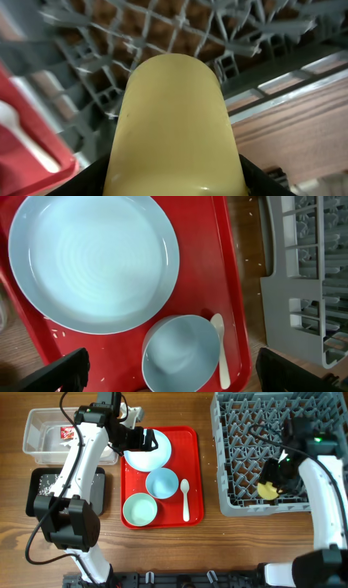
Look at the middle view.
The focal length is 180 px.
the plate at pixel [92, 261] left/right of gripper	left
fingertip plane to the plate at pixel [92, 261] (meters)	0.143
